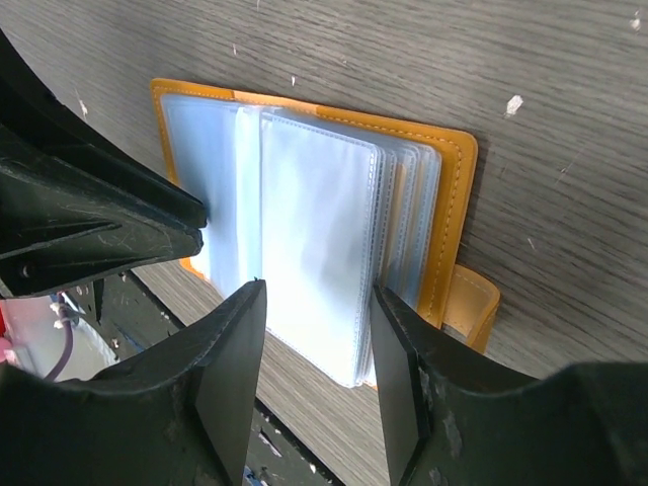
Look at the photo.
For this image, determine the depth of the spot at pixel (385,203). In inches, please. Number only.

5.2

Who's closer to the camera, the spot at pixel (207,308) or the spot at pixel (603,187)?

spot at pixel (603,187)

What is the Euclidean distance between the spot at pixel (207,308) and the spot at pixel (603,187) in inches? Number only.

8.3

I need to know which of the spot at pixel (258,321) and the spot at pixel (144,399) is farther from the camera.

spot at pixel (258,321)

What's the z-distance of the spot at pixel (543,268) from the camera in inches? Number only.

4.8

